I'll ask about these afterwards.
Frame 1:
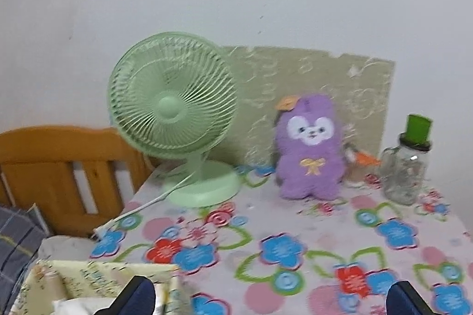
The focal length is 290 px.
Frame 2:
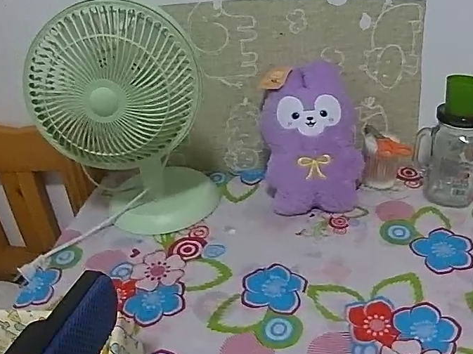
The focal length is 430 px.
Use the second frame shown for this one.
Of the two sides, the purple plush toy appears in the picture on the right.
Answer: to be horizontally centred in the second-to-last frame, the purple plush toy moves left.
